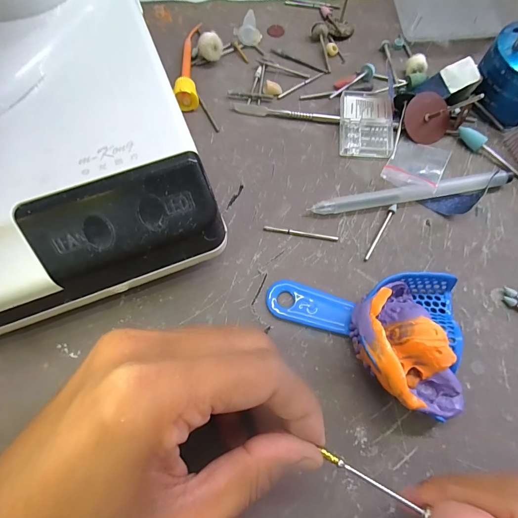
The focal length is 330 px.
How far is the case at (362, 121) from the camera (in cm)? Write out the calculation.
Edge pixels: (365, 93), (365, 157)
Physical size ≈ 4.3 cm
Size in pixels = 157 - 93 = 64 px
Depth = focal length × physical size / size in pixels = 330 × 4.3 / 64 = 22.2 cm
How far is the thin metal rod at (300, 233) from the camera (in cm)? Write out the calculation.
Edge pixels: (263, 228), (338, 240)
Physical size ≈ 4.5 cm
Size in pixels = √((338 - 263)² + (240 - 228)²) = 76 px
Depth = focal length × physical size / size in pixels = 330 × 4.5 / 76 = 19.5 cm
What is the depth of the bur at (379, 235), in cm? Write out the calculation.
Edge pixels: (395, 204), (366, 261)
Physical size ≈ 3.8 cm
Size in pixels = √((395 - 366)² + (261 - 204)²) = 64 px
Depth = focal length × physical size / size in pixels = 330 × 3.8 / 64 = 19.6 cm
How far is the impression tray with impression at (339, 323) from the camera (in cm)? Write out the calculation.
Edge pixels: (267, 289), (462, 349)
Physical size ≈ 10.1 cm
Size in pixels = √((462 - 267)² + (349 - 289)²) = 204 px
Depth = focal length × physical size / size in pixels = 330 × 10.1 / 204 = 16.3 cm
